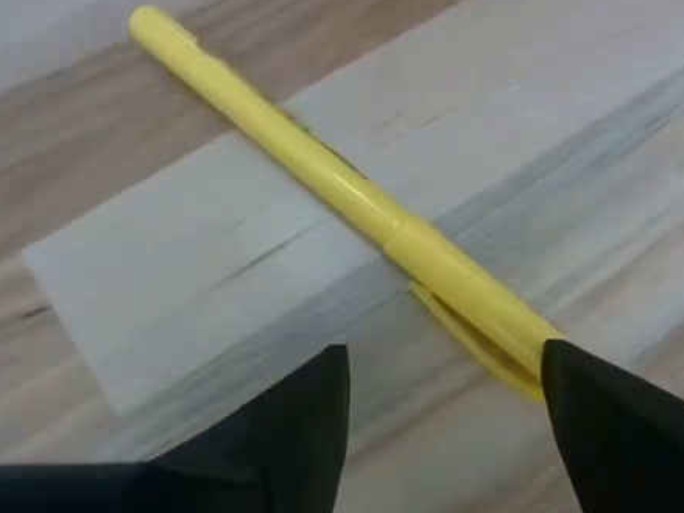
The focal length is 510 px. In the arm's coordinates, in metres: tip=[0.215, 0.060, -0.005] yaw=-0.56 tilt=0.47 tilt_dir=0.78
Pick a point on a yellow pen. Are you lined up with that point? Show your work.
Yellow pen: at (480, 311)
Where the gripper would land: (437, 363)
Gap right in the picture ≈ 0.010 m
Gap up in the picture ≈ 0.012 m
Picture right, in the arm's axes = (cos(yaw), sin(yaw)) = (cos(-0.56), sin(-0.56)) = (0.847, -0.531)
Picture up, in the arm's axes = (-sin(yaw), cos(yaw)) = (0.531, 0.847)
Move = gap right * picture right + gap up * picture up = 0.010 * (0.847, -0.531) + 0.012 * (0.531, 0.847) = (0.015, 0.005) m
Goal = tip + move = (0.215, 0.060) + (0.015, 0.005) = (0.230, 0.065) m
Length of the move = sqrt(0.015^2 + 0.005^2) = 0.016 m
Lined up (within 0.02 m)? 0.016 < 0.02, so yes
